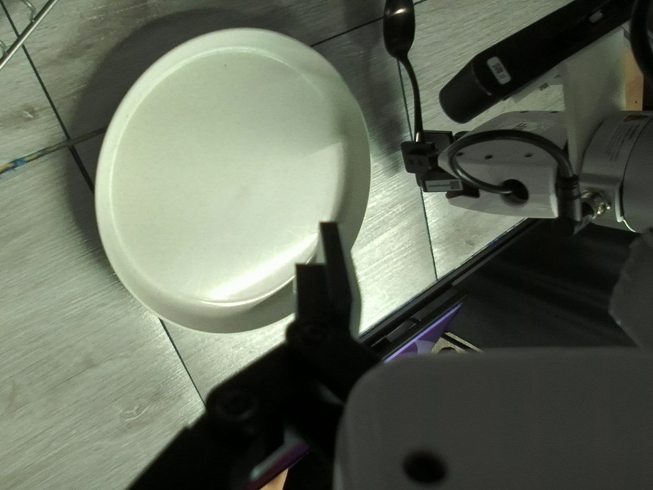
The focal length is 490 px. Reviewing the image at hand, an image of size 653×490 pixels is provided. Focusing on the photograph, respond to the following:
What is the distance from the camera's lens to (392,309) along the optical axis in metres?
0.577

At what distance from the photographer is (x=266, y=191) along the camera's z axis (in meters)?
0.433

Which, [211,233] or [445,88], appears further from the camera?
[211,233]

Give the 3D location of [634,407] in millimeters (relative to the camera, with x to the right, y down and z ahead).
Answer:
(45, 24, 75)

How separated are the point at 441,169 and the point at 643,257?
0.313 m

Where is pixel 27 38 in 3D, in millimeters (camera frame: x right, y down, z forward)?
(-192, -133, 300)

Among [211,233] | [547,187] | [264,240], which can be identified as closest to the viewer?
[547,187]

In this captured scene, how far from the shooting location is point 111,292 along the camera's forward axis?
0.375 m

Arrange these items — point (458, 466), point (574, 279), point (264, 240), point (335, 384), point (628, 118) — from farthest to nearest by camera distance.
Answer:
1. point (574, 279)
2. point (264, 240)
3. point (628, 118)
4. point (335, 384)
5. point (458, 466)

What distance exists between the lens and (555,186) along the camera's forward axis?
0.352 metres

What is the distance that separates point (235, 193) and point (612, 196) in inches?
10.80

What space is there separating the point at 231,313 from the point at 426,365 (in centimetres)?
37.8

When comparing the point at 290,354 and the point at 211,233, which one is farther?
the point at 211,233

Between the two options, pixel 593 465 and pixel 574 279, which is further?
pixel 574 279

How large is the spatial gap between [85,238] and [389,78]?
31.7cm

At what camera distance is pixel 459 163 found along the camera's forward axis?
40.0 centimetres

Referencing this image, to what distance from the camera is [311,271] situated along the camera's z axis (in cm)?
13.1

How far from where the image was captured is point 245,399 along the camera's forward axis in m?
0.094

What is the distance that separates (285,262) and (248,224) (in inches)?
2.24

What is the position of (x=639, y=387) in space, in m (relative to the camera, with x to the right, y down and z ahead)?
(0.047, 0.022, 0.079)

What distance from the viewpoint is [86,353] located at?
375 mm

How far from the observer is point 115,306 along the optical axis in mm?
380

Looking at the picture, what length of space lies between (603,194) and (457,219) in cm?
27.0
